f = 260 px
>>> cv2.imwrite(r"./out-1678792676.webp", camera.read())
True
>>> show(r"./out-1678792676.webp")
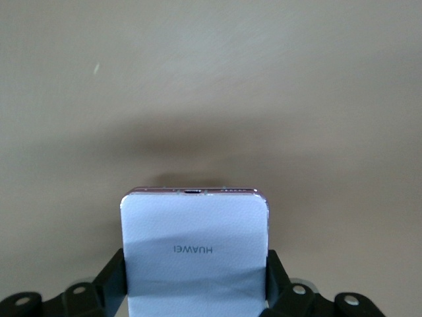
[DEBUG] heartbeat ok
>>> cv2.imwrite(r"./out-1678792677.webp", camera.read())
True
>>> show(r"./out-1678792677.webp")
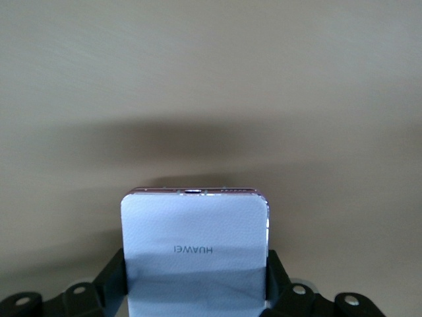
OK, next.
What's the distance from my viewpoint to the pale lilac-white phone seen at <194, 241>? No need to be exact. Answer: around 0.13m
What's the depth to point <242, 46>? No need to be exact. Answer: around 0.17m
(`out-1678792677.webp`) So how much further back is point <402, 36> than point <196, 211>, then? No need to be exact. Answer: around 0.08m
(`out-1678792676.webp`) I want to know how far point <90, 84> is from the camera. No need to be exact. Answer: around 0.17m
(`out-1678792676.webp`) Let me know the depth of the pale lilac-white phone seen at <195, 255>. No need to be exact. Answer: around 0.13m
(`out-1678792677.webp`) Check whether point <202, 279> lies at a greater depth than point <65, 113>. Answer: no
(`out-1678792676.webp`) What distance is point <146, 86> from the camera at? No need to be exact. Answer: around 0.18m
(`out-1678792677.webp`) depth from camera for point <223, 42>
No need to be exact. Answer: around 0.17m
